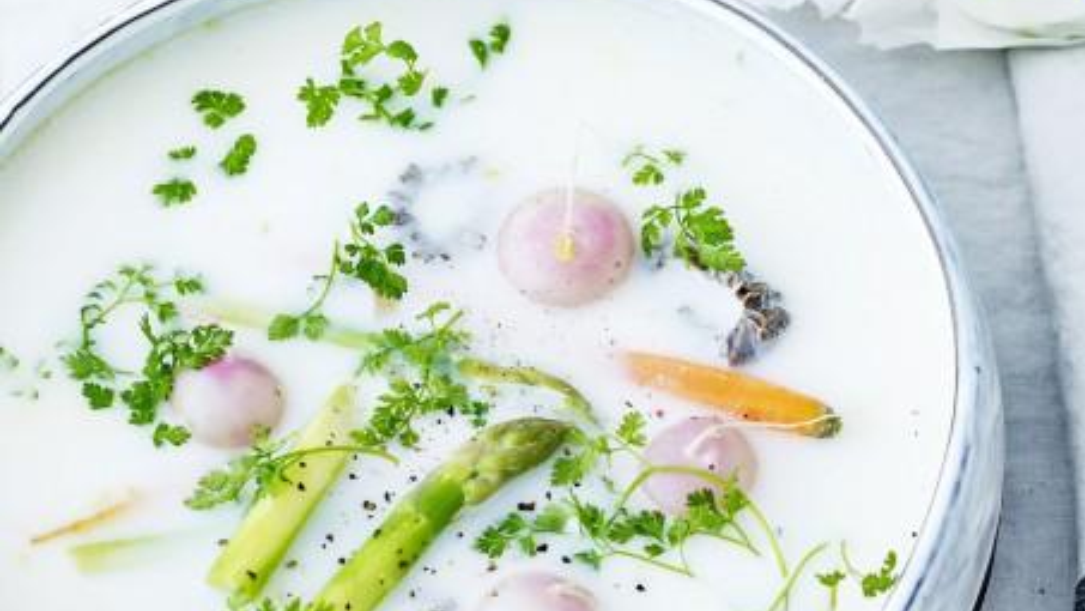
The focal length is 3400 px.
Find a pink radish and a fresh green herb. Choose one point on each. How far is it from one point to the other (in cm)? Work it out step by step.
Pink radish: pixel (566, 247), depth ≈ 80.9 cm
Fresh green herb: pixel (623, 509), depth ≈ 78.4 cm
Offset in the image plane ≈ 6.6 cm
Depth offset = 80.9 − 78.4 = 2.5 cm
Total distance = √(offset in the image plane² + depth offset²) = √(6.6² + 2.5²) = 7.1 cm
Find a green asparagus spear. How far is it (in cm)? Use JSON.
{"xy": [408, 542], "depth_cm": 77.5}
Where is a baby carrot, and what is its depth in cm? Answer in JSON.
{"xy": [731, 394], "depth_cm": 79.6}
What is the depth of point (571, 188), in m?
0.82
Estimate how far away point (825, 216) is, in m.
0.82
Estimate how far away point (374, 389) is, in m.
0.80
